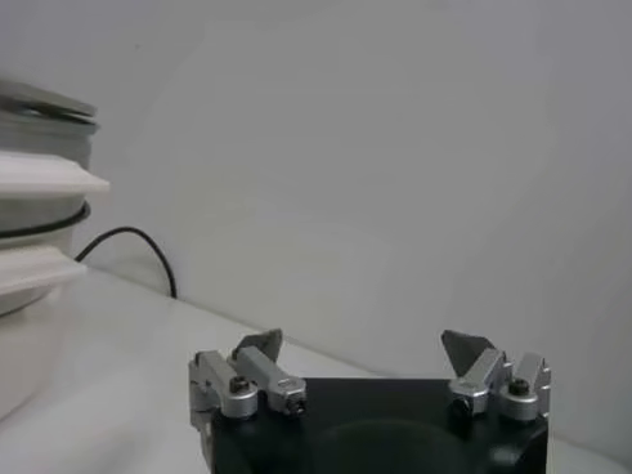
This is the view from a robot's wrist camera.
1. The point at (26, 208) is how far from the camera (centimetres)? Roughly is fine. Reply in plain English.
Seen from the camera, the point at (26, 208) lies at a depth of 27 cm.
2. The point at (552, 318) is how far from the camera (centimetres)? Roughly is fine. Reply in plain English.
From the lens, the point at (552, 318) is about 44 cm away.
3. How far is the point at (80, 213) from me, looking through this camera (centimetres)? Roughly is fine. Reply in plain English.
The range from the camera to the point at (80, 213) is 34 cm.
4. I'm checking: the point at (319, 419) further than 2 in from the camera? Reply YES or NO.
YES
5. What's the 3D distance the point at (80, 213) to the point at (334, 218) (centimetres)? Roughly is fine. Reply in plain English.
The estimated distance from the point at (334, 218) to the point at (80, 213) is 27 cm.
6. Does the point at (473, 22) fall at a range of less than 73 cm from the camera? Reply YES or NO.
YES
